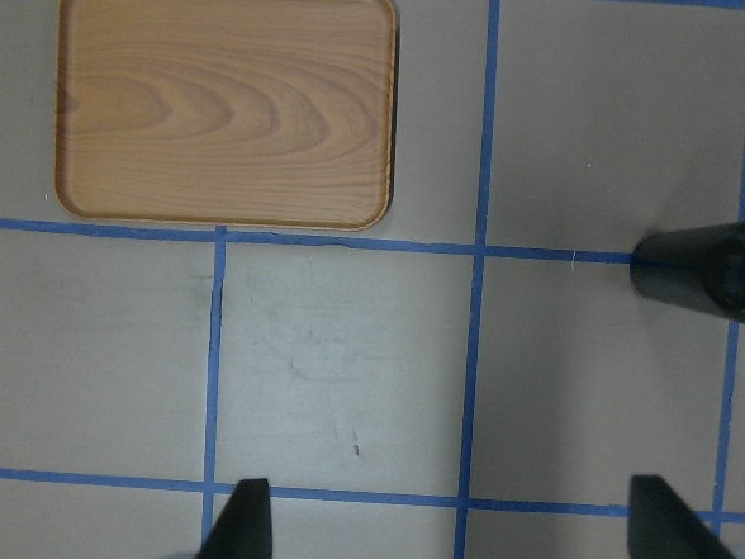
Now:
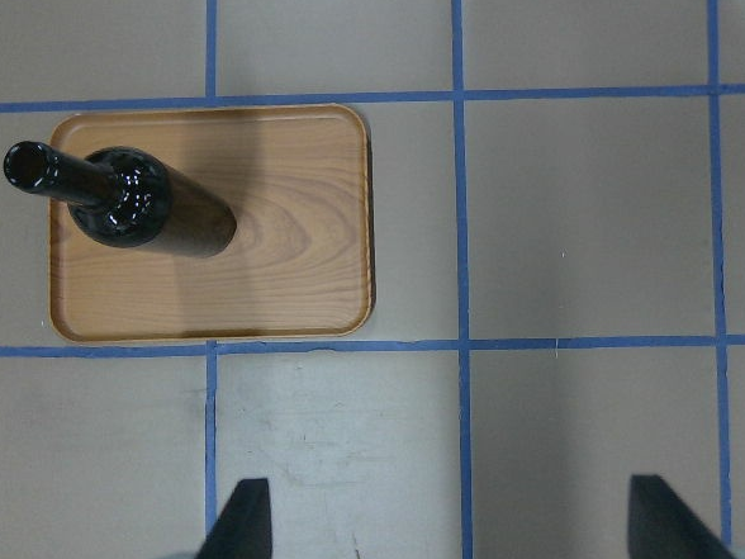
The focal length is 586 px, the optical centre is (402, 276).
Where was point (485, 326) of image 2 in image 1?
[503, 233]
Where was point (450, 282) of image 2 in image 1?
[471, 185]
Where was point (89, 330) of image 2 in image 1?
[94, 207]
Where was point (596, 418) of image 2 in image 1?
[605, 334]
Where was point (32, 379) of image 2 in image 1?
[33, 254]
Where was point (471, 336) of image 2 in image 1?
[488, 242]
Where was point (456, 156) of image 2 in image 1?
[488, 53]
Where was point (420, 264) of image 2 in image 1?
[441, 164]
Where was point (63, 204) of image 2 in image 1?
[72, 73]
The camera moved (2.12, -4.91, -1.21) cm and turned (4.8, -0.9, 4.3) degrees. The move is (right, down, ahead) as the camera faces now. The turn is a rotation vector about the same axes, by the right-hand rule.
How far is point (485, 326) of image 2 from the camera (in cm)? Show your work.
In image 1: (503, 233)
Lens distortion: small
Without the rotation = (503, 233) rotated by (-4.8, 0.9, -4.3) degrees = (510, 274)
Disparity in y = 274 − 326 = -52 px
Pixels from centre = 274 − 276 = -2 px
Depth = (focal length × move down − pixels from centre × move ahead) ÷ disparity = (586 × (-4.91) − (-2) × (-1.21)) ÷ (-52) = (-2877.26 − 2.42) ÷ (-52) = -2879.68 ÷ (-52) = 55.4 cm
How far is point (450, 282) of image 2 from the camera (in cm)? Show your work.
In image 1: (471, 185)
Lens distortion: small
Without the rotation = (471, 185) rotated by (-4.8, 0.9, -4.3) degrees = (474, 229)
Disparity in y = 229 − 282 = -53 px
Pixels from centre = 229 − 276 = -47 px
Depth = (focal length × move down − pixels from centre × move ahead) ÷ disparity = (586 × (-4.91) − (-47) × (-1.21)) ÷ (-53) = (-2877.26 − 56.87) ÷ (-53) = -2934.13 ÷ (-53) = 55.4 cm
